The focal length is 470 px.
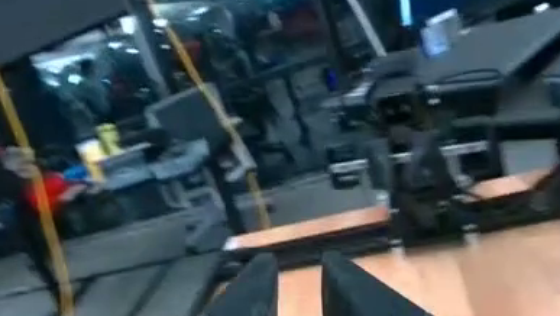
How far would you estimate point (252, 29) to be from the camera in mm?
3532

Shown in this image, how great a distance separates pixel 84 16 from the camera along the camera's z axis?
3.462 metres

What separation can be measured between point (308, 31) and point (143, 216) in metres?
1.864

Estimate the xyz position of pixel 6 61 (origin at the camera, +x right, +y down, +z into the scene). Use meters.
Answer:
(-2.108, -0.741, 3.527)

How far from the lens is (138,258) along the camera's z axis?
10.892ft

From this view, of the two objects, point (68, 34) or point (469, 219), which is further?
point (68, 34)

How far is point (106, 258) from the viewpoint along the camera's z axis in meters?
3.521

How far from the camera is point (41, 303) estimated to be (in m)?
3.140

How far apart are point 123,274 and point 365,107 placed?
9.887ft

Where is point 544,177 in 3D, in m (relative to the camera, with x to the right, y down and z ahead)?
(0.383, 0.030, 0.699)

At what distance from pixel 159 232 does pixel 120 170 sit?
168.4 centimetres

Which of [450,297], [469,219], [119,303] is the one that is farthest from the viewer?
[119,303]

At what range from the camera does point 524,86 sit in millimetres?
1054

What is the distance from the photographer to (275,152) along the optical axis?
12.285 feet

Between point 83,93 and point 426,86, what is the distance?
3565 mm

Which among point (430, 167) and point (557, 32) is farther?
point (557, 32)

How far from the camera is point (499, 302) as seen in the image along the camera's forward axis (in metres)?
0.556

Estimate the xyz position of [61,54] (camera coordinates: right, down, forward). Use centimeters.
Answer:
(-168.6, -79.4, 356.2)

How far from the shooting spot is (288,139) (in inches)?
147.15

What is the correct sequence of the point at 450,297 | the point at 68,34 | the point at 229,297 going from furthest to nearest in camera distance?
the point at 68,34, the point at 450,297, the point at 229,297

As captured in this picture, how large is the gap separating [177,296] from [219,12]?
2.058 meters

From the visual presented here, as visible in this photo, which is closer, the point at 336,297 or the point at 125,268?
the point at 336,297

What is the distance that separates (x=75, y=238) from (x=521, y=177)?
12.756 feet
